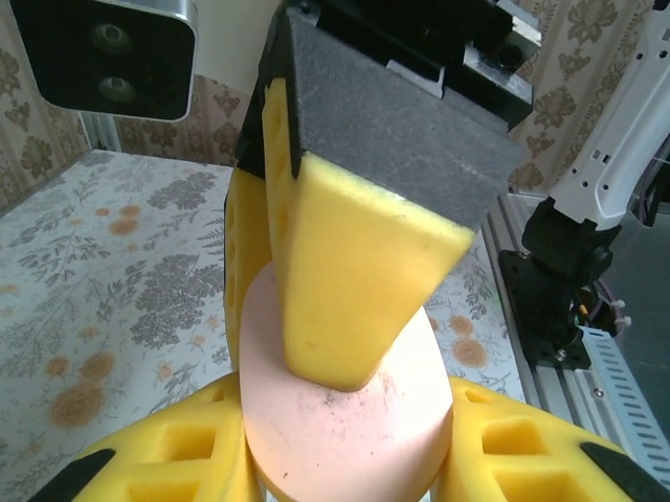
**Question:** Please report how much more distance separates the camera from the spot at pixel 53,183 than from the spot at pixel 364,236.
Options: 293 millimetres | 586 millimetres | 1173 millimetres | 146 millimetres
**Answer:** 586 millimetres

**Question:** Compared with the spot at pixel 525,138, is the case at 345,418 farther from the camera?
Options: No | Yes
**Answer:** No

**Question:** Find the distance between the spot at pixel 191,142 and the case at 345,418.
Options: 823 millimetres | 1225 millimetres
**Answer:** 823 millimetres

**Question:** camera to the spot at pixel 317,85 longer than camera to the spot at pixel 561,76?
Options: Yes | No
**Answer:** No

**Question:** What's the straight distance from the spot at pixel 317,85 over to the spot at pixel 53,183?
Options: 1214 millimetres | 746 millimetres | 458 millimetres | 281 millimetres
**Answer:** 746 millimetres

